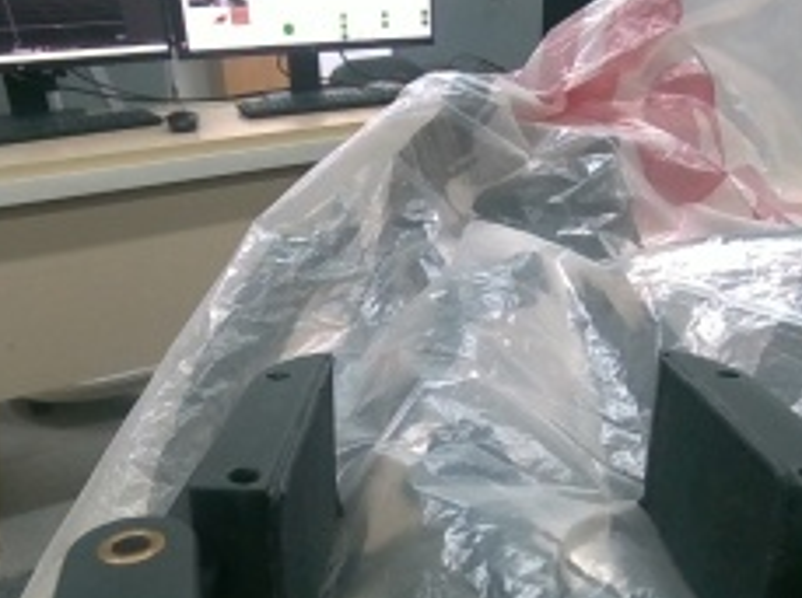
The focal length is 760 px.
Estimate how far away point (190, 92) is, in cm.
193.0
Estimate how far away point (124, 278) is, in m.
1.380
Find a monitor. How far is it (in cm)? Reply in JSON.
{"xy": [288, 5], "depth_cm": 166.1}
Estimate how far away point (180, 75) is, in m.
1.949
